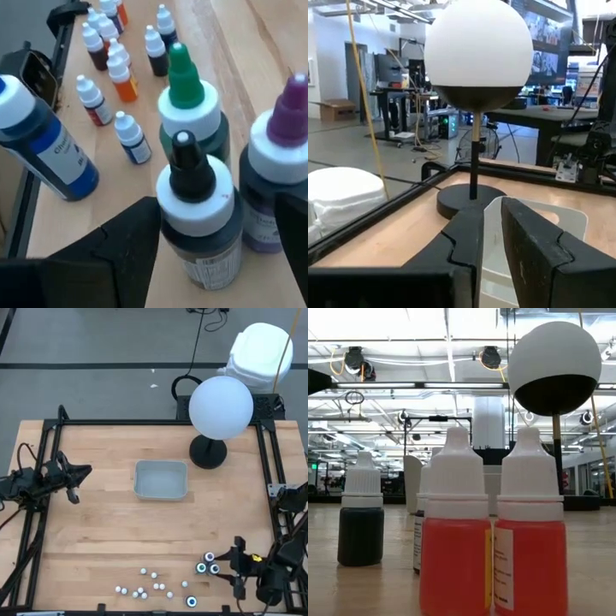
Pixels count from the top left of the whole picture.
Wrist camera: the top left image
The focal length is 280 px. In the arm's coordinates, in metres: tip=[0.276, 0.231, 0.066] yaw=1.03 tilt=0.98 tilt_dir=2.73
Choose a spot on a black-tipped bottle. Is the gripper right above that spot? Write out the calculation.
Black-tipped bottle: at (196, 210)
Where the gripper would land: (219, 203)
Error right in the picture ≈ -0.006 m
Error up in the picture ≈ -0.009 m
Picture right, in the arm's axes = (cos(yaw), sin(yaw)) = (cos(1.03), sin(1.03)) = (0.515, 0.857)
Picture up, in the arm's axes = (-sin(yaw), cos(yaw)) = (-0.857, 0.515)
Move = error right × picture right + error up × picture up = -0.006 × (0.515, 0.857) + (-0.009) × (-0.857, 0.515) = (0.005, -0.010) m
Target = tip + move = (0.276, 0.231) + (0.005, -0.010) = (0.281, 0.221) m
Length of the move = √(0.005² + (-0.010)²) = 0.011 m
Lined up (within 0.02 m)? 0.011 < 0.02, so yes
